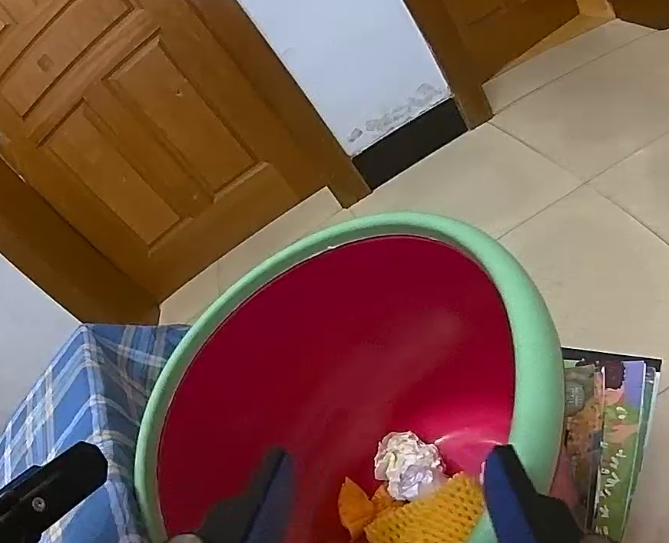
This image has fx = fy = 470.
Q: For this image, determine the depth of the crumpled white paper. (in metres) Round it.
A: 0.38 m.
